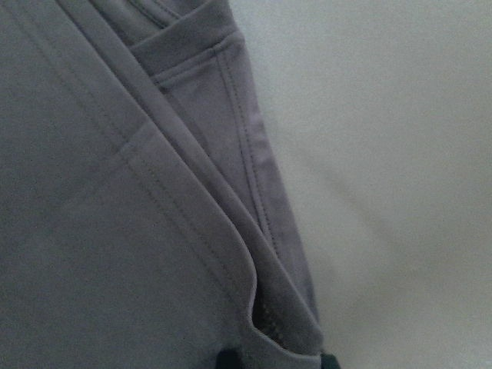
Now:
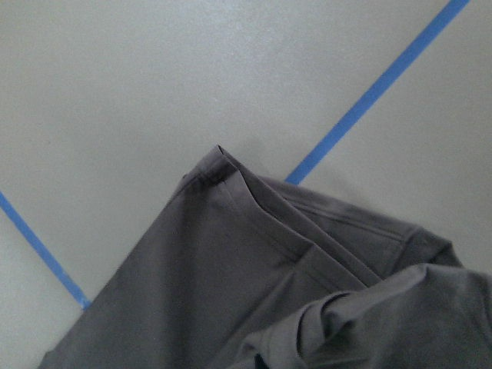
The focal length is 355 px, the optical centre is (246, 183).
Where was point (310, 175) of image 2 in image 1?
out of view
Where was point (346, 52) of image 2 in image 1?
out of view
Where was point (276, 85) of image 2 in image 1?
out of view
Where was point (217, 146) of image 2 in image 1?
out of view
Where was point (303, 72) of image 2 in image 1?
out of view
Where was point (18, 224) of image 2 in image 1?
out of view
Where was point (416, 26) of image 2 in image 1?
out of view
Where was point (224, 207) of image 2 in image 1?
out of view
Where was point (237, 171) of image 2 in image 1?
out of view
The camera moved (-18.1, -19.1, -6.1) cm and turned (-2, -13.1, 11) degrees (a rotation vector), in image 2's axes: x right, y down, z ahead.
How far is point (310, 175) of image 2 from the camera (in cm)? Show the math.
Same point in image 1: out of view, so can't triangulate
Estimated depth ≈ 26.6 cm
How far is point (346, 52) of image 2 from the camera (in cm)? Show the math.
Same point in image 1: out of view, so can't triangulate
Estimated depth ≈ 26.5 cm
